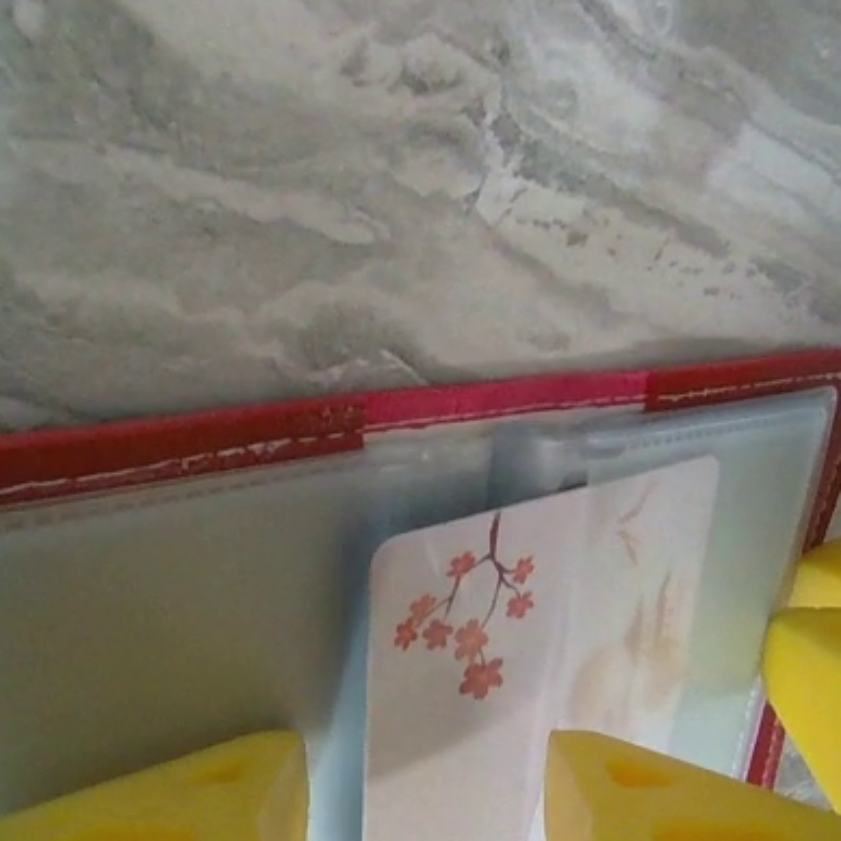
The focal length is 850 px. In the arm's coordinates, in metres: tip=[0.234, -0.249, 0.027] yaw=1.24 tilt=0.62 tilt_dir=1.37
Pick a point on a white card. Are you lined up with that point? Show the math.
White card: pixel (469, 696)
Where the gripper would land if it went straight down: (409, 762)
Offset right in the image ≈ 0.008 m
Offset up in the image ≈ 0.006 m
Image right, in the arm's axes = (cos(yaw), sin(yaw)) = (cos(1.24), sin(1.24)) = (0.325, 0.946)
Image up, in the arm's axes = (-sin(yaw), cos(yaw)) = (-0.946, 0.325)
Move = offset right * image right + offset up * image up = 0.008 * (0.325, 0.946) + 0.006 * (-0.946, 0.325) = (-0.003, 0.010) m
Goal = tip + move = (0.234, -0.249) + (-0.003, 0.010) = (0.231, -0.239) m
Distance to move = sqrt((-0.003)^2 + 0.010^2) = 0.010 m
Lined up (within 0.02 m)? 0.010 < 0.02, so yes
